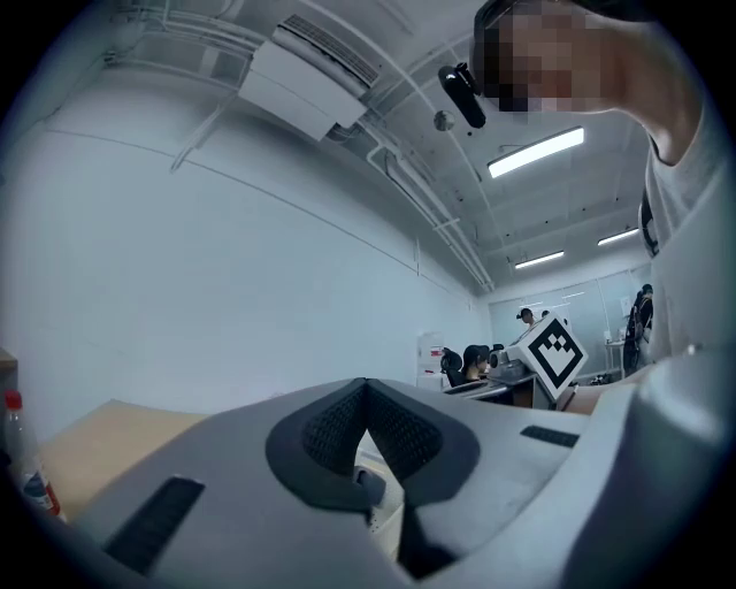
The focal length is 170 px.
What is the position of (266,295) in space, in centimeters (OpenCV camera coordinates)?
(-61.5, 1.1, 96.9)

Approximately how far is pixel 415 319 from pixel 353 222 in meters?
1.333

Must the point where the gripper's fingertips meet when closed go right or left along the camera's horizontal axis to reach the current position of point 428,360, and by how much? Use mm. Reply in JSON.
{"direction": "right", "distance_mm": 679}

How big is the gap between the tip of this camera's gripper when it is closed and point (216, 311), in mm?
1038

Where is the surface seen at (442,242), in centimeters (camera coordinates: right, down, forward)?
(163.2, -112.2, 356.6)

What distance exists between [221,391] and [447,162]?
342.3 cm

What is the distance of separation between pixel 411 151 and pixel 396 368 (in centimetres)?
245.3

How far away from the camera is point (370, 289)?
1642 mm

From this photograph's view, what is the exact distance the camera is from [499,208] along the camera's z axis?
2.786 metres

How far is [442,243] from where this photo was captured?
139.93 inches

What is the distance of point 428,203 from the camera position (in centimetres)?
202.1

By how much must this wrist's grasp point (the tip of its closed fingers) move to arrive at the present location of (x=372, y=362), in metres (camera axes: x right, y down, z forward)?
(0.030, 0.555, 1.343)

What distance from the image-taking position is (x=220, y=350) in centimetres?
72.5

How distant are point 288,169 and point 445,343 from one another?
2.990 m

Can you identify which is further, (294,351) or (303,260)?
(303,260)

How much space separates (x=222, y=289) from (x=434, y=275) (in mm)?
2768

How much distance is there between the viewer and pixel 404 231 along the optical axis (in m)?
2.394

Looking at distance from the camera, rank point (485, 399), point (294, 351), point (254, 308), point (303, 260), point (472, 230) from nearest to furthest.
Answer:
point (485, 399), point (254, 308), point (294, 351), point (303, 260), point (472, 230)

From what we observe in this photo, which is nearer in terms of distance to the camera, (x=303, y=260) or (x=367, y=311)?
(x=303, y=260)

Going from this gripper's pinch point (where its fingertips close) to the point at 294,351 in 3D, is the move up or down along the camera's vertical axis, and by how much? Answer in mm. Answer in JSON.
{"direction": "down", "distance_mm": 315}

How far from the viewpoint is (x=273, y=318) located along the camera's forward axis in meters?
0.971

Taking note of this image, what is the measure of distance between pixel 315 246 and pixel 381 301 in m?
0.812

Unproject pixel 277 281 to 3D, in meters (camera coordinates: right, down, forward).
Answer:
(-0.575, -0.077, 1.040)

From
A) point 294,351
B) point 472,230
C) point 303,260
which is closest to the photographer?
point 294,351

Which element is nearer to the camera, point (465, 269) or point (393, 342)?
point (393, 342)

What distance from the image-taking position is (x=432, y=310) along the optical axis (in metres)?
2.476

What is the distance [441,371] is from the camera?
5.681 feet
